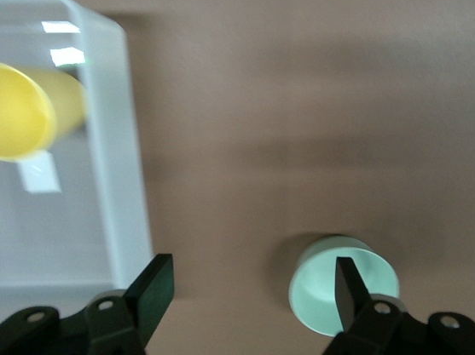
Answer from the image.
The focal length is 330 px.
Query: Side of the cup at column 54, row 104 with respect to the end effector: left or right?
(A) right
(B) left
Result: B
Query: Moving forward 20 cm along where it's aimed, does the hand stay short of the cup at column 54, row 104?
(A) Yes
(B) No
Result: B
